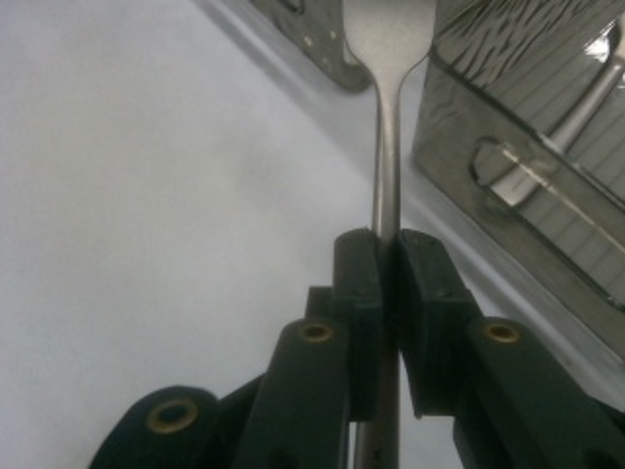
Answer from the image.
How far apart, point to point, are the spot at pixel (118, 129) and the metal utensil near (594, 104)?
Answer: About 256 millimeters
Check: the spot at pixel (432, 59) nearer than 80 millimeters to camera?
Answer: No
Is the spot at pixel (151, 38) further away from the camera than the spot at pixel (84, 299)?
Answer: Yes
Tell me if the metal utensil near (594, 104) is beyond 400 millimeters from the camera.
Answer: No
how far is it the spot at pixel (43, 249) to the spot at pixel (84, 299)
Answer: About 36 millimeters
